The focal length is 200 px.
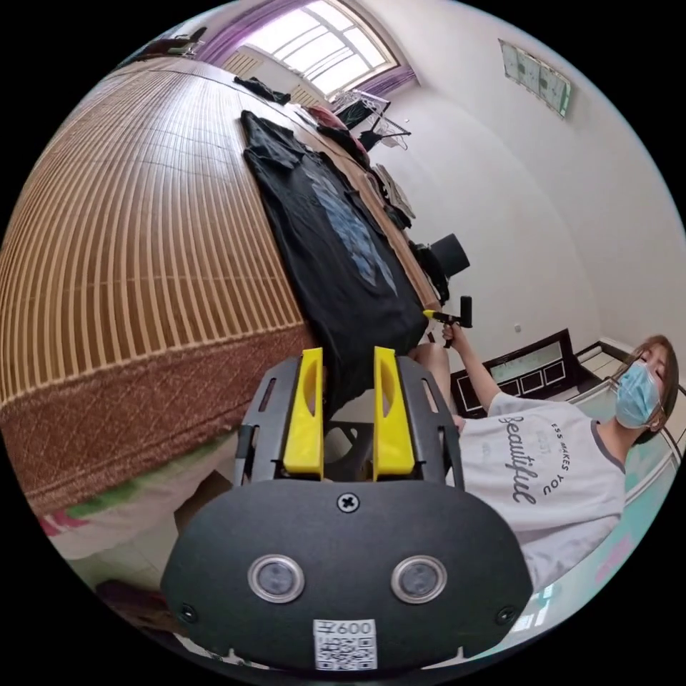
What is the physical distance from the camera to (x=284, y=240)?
0.838 feet

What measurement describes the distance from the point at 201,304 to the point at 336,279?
9.07 inches

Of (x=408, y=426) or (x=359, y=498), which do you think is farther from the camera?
(x=408, y=426)

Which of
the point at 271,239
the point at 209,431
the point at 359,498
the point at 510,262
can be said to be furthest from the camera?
the point at 510,262

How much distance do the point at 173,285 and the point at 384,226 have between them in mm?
1003

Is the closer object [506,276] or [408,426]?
[408,426]

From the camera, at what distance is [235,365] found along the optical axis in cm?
15.3

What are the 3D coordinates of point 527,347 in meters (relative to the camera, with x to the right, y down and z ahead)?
(3.358, -0.033, 2.848)

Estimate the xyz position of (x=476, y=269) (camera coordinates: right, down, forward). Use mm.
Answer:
(2257, -1391, 2923)

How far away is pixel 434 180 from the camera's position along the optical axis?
8.947 feet

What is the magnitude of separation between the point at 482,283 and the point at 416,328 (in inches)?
132.16

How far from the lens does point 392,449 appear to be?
0.220ft

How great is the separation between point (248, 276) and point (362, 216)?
66.5 cm

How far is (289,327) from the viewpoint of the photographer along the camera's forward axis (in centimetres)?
21.7

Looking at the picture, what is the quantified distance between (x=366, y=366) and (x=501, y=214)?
4.038 meters

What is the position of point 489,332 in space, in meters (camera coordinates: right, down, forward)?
(2.587, -0.308, 3.137)

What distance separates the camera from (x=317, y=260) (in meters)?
0.308

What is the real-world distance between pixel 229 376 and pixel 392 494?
0.148 metres

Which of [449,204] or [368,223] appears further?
[449,204]

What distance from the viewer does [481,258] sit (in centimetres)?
280.9

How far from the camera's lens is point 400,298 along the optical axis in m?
0.586

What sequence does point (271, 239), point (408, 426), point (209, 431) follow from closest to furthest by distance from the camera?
point (408, 426) < point (209, 431) < point (271, 239)

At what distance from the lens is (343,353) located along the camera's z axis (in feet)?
0.879
